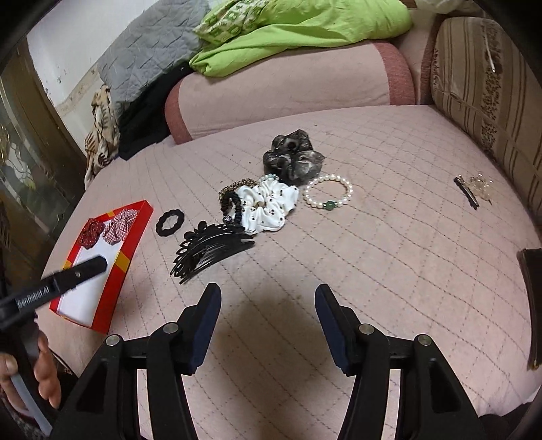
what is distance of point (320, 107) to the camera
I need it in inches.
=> 19.1
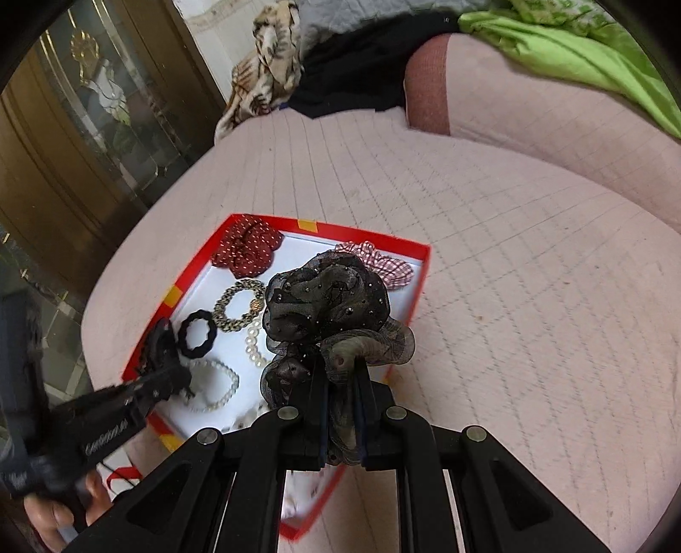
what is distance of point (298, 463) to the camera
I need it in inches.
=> 2.6
